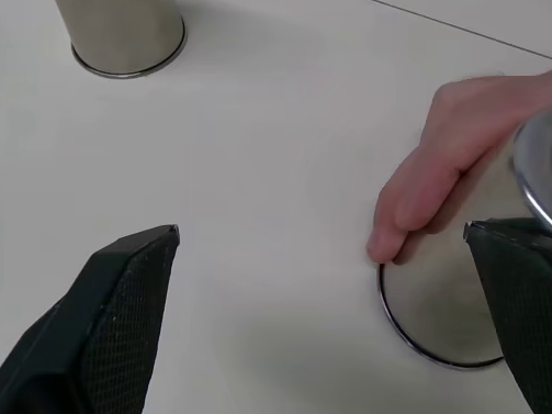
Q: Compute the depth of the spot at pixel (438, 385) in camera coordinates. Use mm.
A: 159 millimetres.
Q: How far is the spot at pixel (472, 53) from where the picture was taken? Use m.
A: That's 0.248 metres.
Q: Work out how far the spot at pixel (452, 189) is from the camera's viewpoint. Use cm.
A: I'd estimate 15.1 centimetres.
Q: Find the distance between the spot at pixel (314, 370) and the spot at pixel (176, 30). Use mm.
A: Estimated: 187 millimetres.
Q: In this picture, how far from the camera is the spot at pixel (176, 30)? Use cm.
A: Around 23.5 centimetres.
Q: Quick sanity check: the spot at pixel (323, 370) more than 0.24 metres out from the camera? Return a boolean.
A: False
